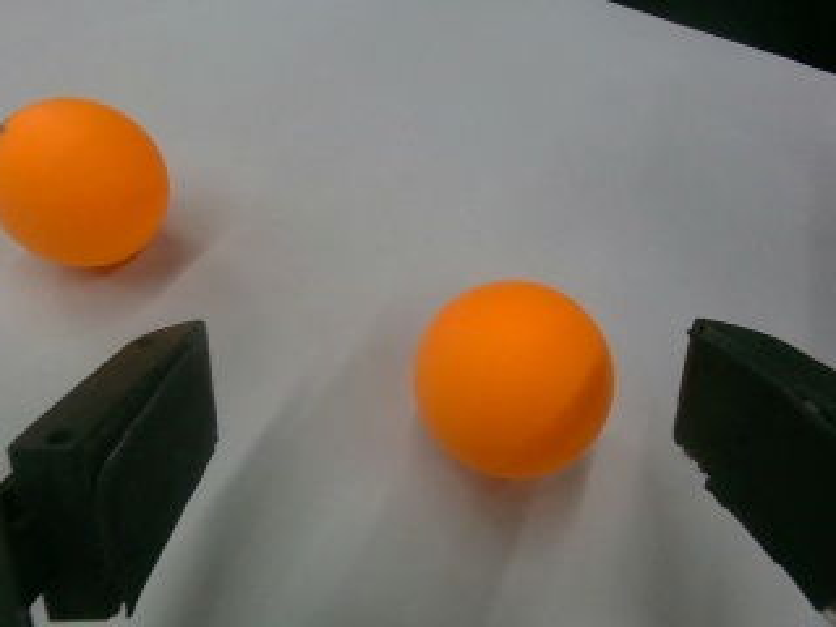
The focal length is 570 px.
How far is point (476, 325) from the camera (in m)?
0.106
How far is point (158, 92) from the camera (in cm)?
20.2
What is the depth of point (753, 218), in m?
0.198
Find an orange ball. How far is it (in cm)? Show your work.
Pixel: (515, 364)
Edge pixels: (416, 380), (612, 380)
Apparent size = 612 - 416 = 196 px
True size: about 3.7 cm
Depth = focal length * true size / apparent size = 570 * 3.7 / 196 = 10.8 cm
